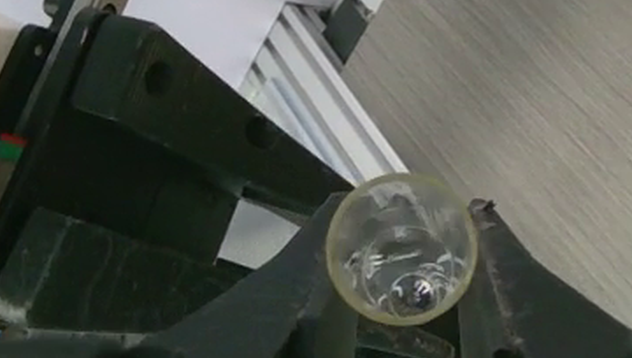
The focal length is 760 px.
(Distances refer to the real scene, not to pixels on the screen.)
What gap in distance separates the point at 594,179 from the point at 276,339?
0.42m

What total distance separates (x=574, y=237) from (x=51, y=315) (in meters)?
0.38

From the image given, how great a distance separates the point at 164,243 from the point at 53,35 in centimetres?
5.3

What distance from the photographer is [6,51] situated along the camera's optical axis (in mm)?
162

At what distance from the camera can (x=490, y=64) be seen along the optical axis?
0.51m

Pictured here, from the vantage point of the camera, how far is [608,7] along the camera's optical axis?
43.7cm

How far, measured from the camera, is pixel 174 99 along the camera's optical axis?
0.556ft

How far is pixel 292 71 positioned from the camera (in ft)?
2.25

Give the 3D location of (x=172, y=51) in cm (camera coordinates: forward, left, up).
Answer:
(16.7, 3.0, 2.8)

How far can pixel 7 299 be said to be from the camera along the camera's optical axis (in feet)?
0.51

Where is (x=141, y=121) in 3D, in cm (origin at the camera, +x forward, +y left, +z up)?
(16.4, 3.5, 1.2)

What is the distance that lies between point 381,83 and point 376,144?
0.05 meters

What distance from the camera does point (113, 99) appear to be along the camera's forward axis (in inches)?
6.29

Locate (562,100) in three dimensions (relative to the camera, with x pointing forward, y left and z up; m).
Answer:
(0.469, -0.159, 0.050)

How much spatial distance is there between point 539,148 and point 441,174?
0.09m

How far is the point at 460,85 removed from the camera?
53.6 cm

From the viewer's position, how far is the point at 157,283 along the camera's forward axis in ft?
0.57
